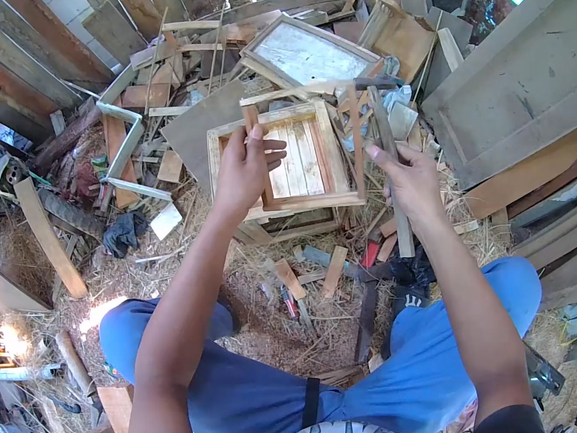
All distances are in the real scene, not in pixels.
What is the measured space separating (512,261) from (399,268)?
34.8cm

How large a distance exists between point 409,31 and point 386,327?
39.64 inches

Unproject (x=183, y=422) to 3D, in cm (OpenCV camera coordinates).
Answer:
(-11.6, 22.0, 21.2)

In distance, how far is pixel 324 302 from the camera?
2.393 ft

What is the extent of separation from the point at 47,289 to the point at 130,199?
2.410 ft

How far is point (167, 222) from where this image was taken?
2.909 feet

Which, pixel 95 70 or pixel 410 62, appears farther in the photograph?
pixel 95 70

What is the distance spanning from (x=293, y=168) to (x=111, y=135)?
0.859 m

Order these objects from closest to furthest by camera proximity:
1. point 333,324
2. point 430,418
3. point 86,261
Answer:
point 430,418 < point 333,324 < point 86,261

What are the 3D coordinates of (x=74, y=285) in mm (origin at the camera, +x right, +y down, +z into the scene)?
(-910, 272, 846)

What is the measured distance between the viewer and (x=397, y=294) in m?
0.704

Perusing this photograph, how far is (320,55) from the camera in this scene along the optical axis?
656 mm

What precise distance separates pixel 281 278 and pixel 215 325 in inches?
9.29

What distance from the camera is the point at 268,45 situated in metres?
0.719

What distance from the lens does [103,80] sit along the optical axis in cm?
101.7

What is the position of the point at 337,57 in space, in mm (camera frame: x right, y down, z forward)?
(132, -437, 638)

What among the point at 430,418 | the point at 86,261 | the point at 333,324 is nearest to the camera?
the point at 430,418

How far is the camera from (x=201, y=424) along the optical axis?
33.5 cm

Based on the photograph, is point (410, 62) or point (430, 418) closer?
point (430, 418)

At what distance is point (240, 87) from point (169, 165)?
395mm

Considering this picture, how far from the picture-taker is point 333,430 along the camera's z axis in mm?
262

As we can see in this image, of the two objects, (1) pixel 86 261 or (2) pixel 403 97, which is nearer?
(2) pixel 403 97

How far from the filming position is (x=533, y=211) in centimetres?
57.4
